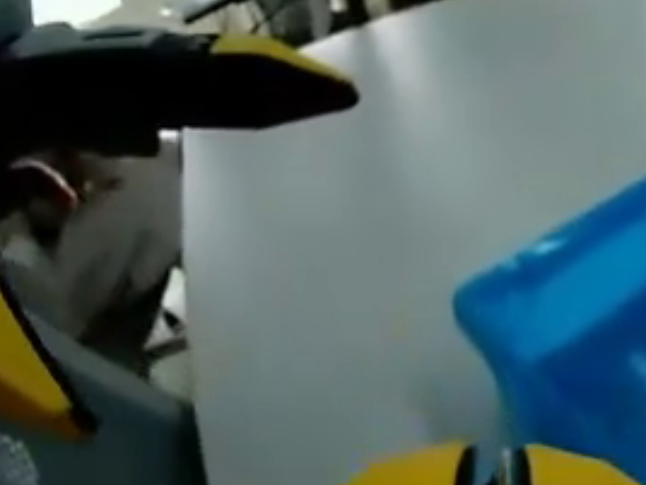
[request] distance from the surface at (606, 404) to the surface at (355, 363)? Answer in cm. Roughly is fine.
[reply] Roughly 11 cm in a straight line.
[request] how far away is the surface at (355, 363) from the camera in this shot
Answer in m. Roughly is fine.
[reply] Depth: 0.22 m.
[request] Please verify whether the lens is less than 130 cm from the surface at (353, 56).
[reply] yep
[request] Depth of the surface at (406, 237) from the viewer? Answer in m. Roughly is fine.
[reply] Close to 0.28 m.
